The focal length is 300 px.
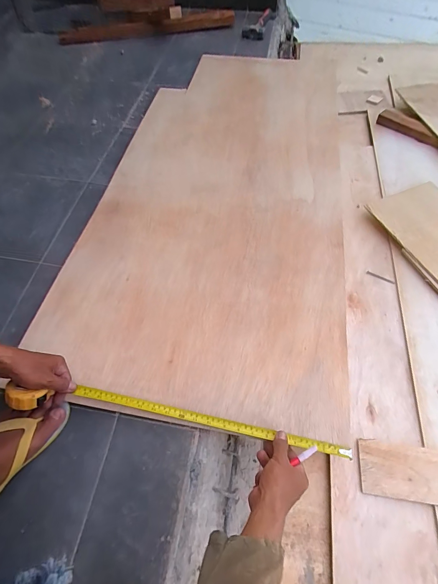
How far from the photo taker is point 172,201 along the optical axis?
33.58 inches

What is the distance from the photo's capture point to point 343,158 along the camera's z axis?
109.4 centimetres

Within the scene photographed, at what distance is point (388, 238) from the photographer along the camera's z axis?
92.2cm

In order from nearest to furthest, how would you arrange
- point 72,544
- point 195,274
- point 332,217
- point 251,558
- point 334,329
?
point 251,558, point 72,544, point 334,329, point 195,274, point 332,217

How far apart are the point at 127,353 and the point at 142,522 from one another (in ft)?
0.928

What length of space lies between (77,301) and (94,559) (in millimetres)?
457

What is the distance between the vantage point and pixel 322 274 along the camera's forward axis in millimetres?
724

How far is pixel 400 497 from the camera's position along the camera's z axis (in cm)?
57.7

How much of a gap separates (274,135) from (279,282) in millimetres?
599

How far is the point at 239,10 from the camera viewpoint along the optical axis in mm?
1762

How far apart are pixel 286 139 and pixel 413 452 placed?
933mm

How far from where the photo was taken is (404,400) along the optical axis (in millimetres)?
674

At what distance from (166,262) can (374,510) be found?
0.664 m

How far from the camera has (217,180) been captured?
0.887 metres

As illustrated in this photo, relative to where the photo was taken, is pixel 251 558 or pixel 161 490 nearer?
pixel 251 558

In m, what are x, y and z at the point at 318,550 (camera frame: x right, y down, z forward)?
(0.186, 0.485, 0.569)

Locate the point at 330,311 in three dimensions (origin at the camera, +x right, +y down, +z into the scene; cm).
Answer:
(24.5, 4.4, 66.9)

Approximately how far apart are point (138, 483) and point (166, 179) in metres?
0.764

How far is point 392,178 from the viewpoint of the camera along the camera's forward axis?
3.449ft

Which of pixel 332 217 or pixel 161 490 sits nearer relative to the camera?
pixel 161 490

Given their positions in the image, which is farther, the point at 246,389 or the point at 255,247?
the point at 255,247

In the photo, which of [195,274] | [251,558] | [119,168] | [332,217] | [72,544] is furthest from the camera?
[119,168]

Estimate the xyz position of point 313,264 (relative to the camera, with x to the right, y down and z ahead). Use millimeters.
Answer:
(231, -68, 740)
